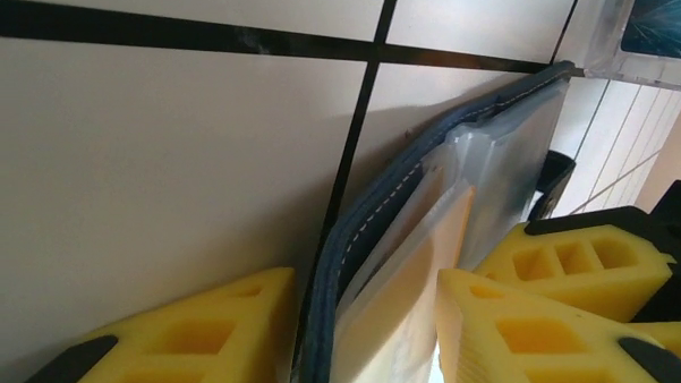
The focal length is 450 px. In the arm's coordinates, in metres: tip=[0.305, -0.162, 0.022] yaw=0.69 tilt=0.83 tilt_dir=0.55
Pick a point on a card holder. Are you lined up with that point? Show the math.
Card holder: at (352, 227)
Spot straight below the gripper: (367, 289)
Gap right in the image ≈ -0.001 m
Gap up in the image ≈ 0.015 m
Image right, in the arm's axes = (cos(yaw), sin(yaw)) = (cos(0.69), sin(0.69)) = (0.771, 0.637)
Image up, in the arm's axes = (-sin(yaw), cos(yaw)) = (-0.637, 0.771)
Move = gap right · image right + gap up · image up = -0.001 · (0.771, 0.637) + 0.015 · (-0.637, 0.771) = (-0.010, 0.011) m
Goal = tip + move = (0.305, -0.162) + (-0.010, 0.011) = (0.295, -0.151) m
Length of the move = √((-0.010)² + 0.011²) = 0.015 m
Lined up (within 0.02 m)? 0.015 < 0.02, so yes
